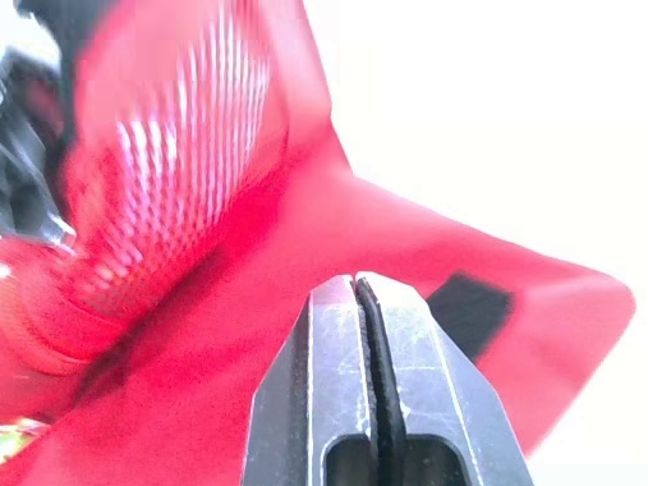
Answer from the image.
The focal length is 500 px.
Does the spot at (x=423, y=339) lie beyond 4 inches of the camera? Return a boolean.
False
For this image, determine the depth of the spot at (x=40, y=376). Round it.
7 inches, roughly.
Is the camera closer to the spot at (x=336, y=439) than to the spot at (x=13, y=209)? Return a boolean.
True
